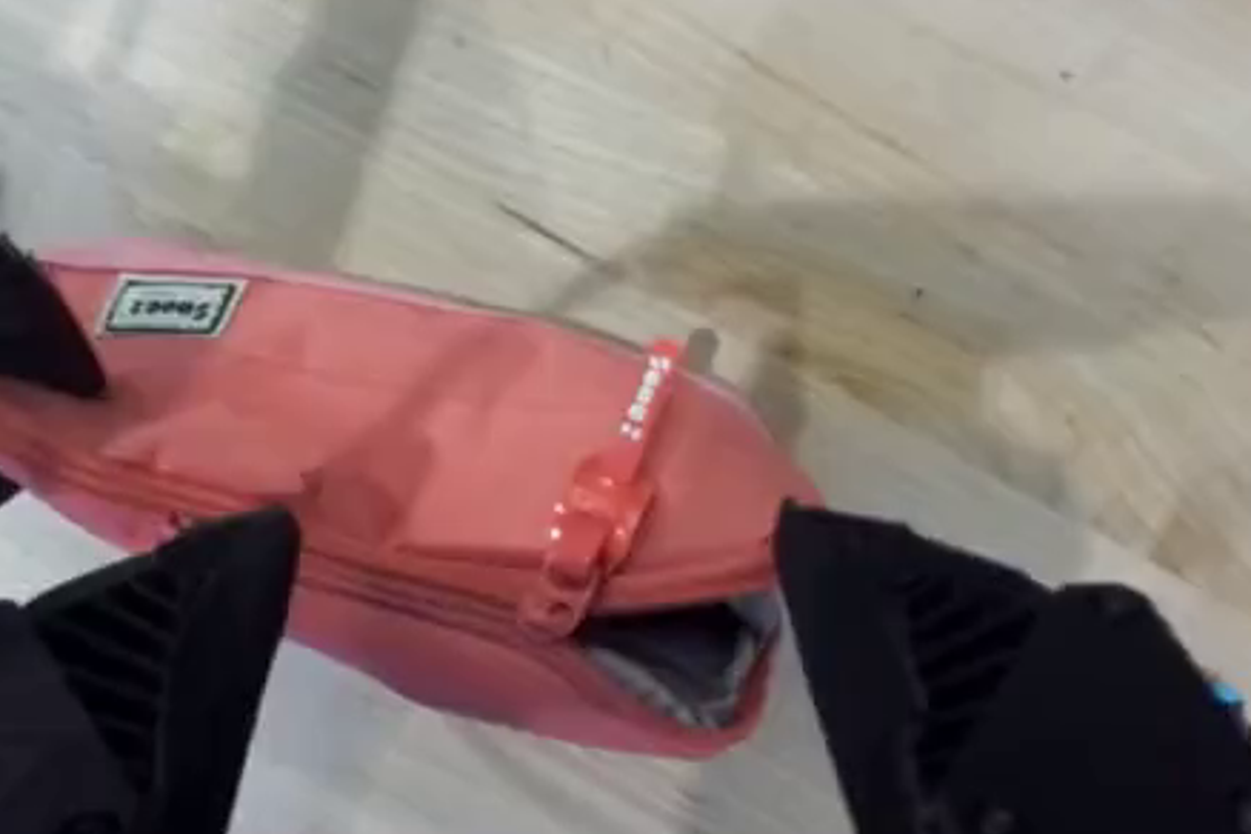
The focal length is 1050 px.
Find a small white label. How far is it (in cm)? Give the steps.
Location: (158, 304)
Endpoints: (110, 303), (236, 307)
Span in the image = √((236 - 110)² + (307 - 303)²) = 126 px
Physical span ≈ 3.2 cm
Distance = focal length × physical span / span in the image = 1050 × 3.2 / 126 = 26.7 cm
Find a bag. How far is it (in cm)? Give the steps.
Location: (532, 481)
Endpoints: (312, 644), (401, 289)
Span in the image = √((401 - 312)² + (644 - 289)²) = 366 px
Physical span ≈ 9.0 cm
Distance = focal length × physical span / span in the image = 1050 × 9.0 / 366 = 25.8 cm
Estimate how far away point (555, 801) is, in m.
0.31
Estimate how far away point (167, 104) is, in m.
0.30
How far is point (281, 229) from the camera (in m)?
0.30
